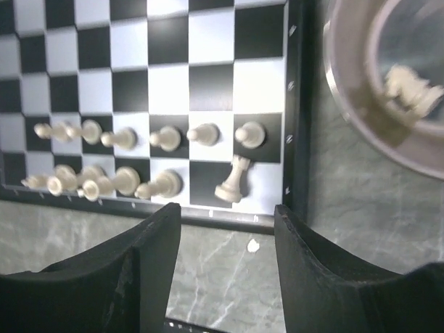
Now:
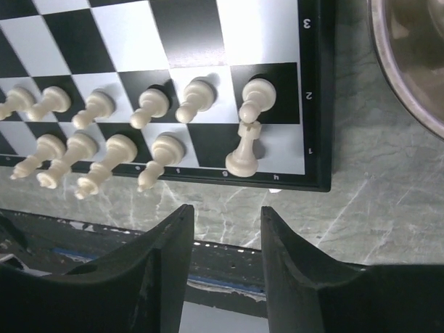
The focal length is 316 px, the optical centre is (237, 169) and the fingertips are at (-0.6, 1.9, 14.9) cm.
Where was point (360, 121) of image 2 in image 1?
[330, 175]
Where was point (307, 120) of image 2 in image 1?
[287, 160]
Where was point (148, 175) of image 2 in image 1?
[147, 188]
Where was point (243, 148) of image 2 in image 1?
[233, 175]
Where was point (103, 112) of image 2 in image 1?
[126, 141]
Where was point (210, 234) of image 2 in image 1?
[178, 308]
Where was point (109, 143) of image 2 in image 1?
[119, 170]
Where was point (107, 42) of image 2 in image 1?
[150, 90]
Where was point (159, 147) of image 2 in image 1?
[161, 175]
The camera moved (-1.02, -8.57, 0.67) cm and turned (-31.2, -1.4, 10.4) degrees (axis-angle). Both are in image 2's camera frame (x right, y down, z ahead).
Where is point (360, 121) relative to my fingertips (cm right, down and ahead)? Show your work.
Match in image 1: (330, 175)
Lens distortion: small
Corrected for the turn = (330, 175) rotated by (31.2, 1.4, -10.4) degrees = (337, -37)
Parallax in y = -37 - 121 = -158 px
Pixels from centre = -37 - 169 = -206 px
Depth = (focal length * move down - pixels from centre * move ahead) / parallax = (316 * (-8.57) - (-206) * 0.67) / (-158) = (-2708.12 - (-138.02)) / (-158) = -2570.1 / (-158) = 16.3 cm
Right of the camera = (x - centre x) * depth / focal length = (360 - 237) * 16.3 / 316 = 6.3 cm
Down from the camera = (y - centre y) * depth / focal length = (121 - 169) * 16.3 / 316 = -2.5 cm
Offset = (right, down, depth) - fingertips = (6.3, -2.5, 16.3) - (-0.6, 1.9, 14.9) = (6.9, -4.4, 1.4) cm
Between the fingers? no
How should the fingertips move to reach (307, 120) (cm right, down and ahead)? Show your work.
Match in image 1: (287, 160)
Lens distortion: small
Corrected for the turn = (287, 160) rotated by (31.2, 1.4, -10.4) degrees = (285, -47)
Parallax in y = -47 - 120 = -167 px
Pixels from centre = -47 - 169 = -216 px
Depth = (focal length * move down - pixels from centre * move ahead) / parallax = (316 * (-8.57) - (-216) * 0.67) / (-167) = (-2708.12 - (-144.72)) / (-167) = -2563.4 / (-167) = 15.3 cm
Right of the camera = (x - centre x) * depth / focal length = (307 - 237) * 15.3 / 316 = 3.4 cm
Down from the camera = (y - centre y) * depth / focal length = (120 - 169) * 15.3 / 316 = -2.4 cm
Offset = (right, down, depth) - fingertips = (3.4, -2.4, 15.3) - (-0.6, 1.9, 14.9) = (4.0, -4.3, 0.4) cm
Between the fingers? no
